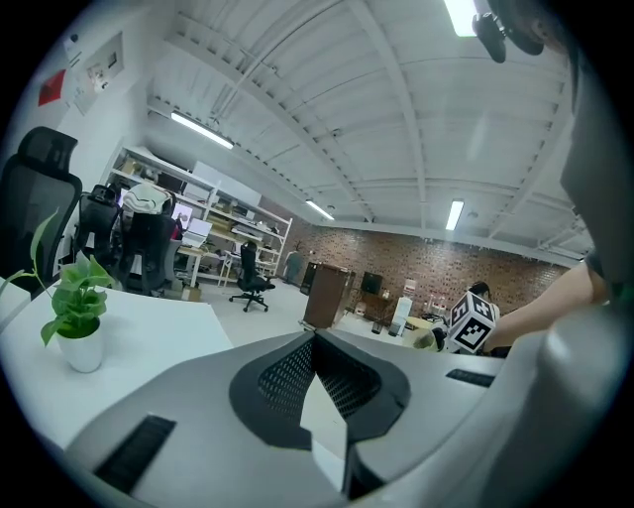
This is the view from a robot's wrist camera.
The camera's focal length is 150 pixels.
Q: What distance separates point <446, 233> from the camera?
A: 303.8 centimetres
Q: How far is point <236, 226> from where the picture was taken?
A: 295.8 centimetres
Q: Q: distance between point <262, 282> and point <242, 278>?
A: 32.4 centimetres
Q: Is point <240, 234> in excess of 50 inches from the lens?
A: yes
